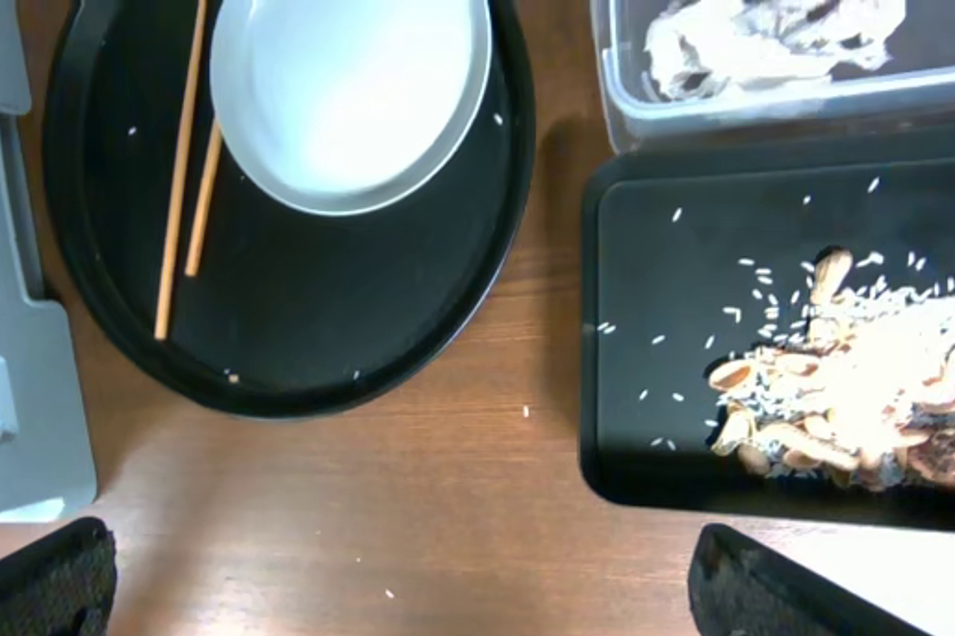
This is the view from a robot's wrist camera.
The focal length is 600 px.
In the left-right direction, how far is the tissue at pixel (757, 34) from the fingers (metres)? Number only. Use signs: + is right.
0.171
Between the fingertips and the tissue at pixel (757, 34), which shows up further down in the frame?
the fingertips
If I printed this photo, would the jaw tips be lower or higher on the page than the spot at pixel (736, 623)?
higher
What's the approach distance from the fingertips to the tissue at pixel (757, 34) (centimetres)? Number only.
25.0
